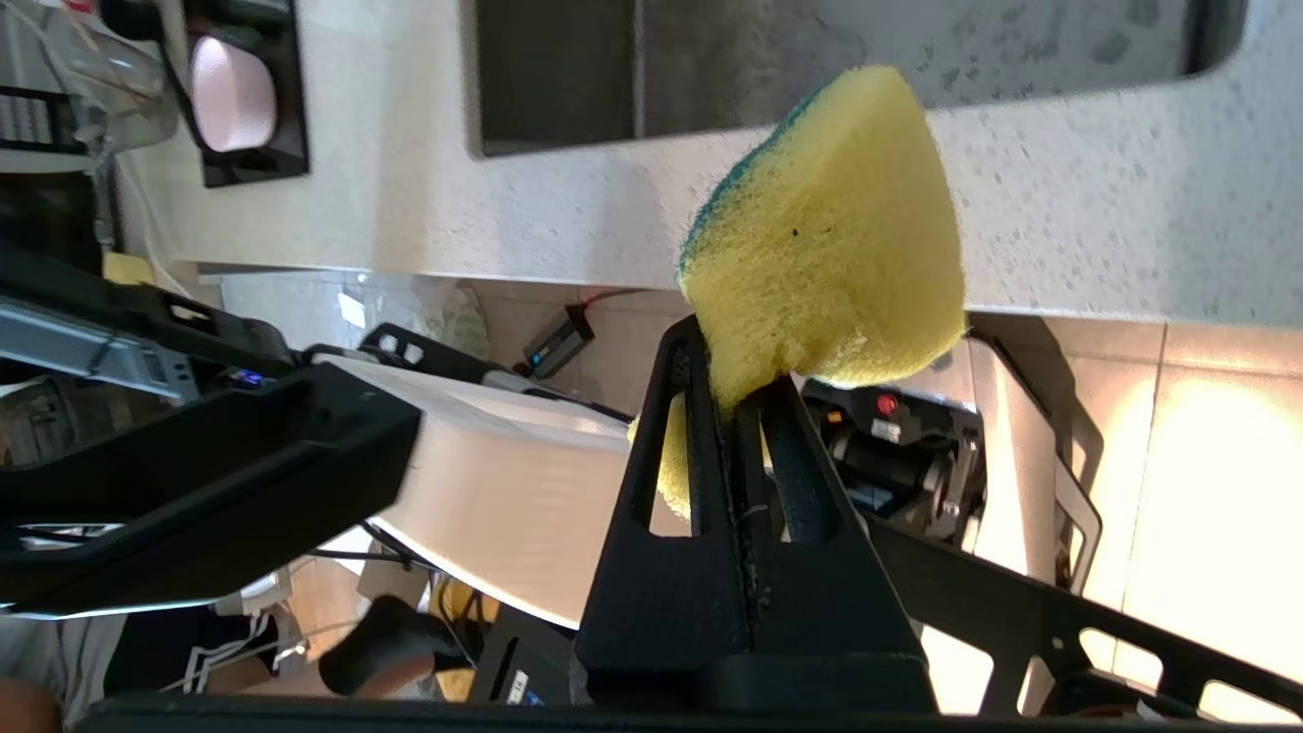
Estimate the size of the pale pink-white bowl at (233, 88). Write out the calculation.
Actual size ≈ 11.5 cm
Endpoints: (233, 46), (233, 150)
Size in the image = 150 - 46 = 104 px
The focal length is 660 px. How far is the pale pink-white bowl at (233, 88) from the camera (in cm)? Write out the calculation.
Distance = focal length * actual size / size in the image = 660 * 11.5 / 104 = 73.0 cm
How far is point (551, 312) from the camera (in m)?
1.839
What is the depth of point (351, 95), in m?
0.675
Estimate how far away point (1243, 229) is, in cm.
26.9
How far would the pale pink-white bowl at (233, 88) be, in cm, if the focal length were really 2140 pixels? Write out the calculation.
Distance = focal length * actual size / size in the image = 2140 * 11.5 / 104 = 236.6 cm
